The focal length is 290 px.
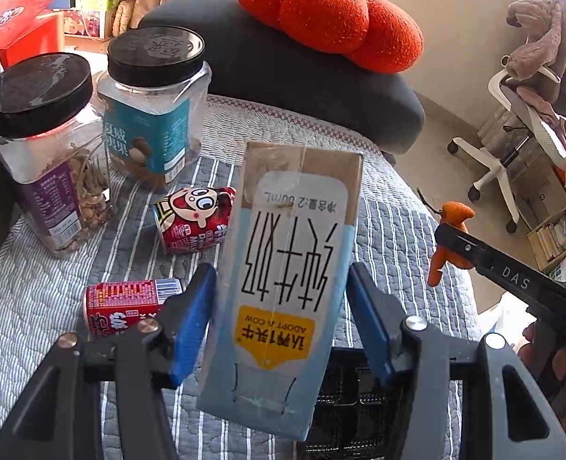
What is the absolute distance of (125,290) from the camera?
0.20m

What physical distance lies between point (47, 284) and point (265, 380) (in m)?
0.24

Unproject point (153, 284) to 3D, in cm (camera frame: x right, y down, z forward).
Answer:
(-10.1, 4.5, 20.8)

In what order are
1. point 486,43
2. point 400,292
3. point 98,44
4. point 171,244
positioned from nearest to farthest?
point 171,244 < point 400,292 < point 98,44 < point 486,43

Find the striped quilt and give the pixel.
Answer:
(73, 324)

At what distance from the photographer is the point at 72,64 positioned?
0.471 ft

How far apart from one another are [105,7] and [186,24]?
2.648 ft

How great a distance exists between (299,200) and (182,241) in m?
0.18

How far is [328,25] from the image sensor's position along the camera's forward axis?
306 millimetres

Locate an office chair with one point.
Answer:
(530,125)

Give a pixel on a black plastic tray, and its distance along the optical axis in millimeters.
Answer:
(348, 407), 242 millimeters

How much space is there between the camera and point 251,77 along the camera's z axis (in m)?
0.41

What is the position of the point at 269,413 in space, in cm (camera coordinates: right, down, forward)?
(-0.5, 6.9, 9.2)

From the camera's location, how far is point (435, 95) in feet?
4.46

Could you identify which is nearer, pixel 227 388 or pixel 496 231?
pixel 227 388

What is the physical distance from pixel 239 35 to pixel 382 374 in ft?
1.53

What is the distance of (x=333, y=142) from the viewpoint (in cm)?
44.8

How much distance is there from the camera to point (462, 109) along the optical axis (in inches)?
54.91

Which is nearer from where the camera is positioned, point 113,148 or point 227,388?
point 227,388

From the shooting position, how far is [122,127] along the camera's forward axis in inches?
8.85
